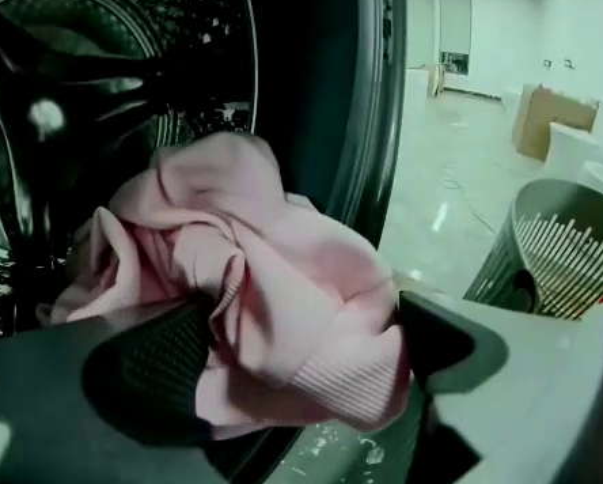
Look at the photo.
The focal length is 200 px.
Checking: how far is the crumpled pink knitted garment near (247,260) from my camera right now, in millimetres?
77 mm
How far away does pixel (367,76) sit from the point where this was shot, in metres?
0.090 m
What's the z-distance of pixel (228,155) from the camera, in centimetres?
9.6 cm
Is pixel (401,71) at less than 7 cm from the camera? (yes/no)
no
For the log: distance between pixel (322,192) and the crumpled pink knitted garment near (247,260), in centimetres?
7.3 cm
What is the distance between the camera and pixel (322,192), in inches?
5.1 in
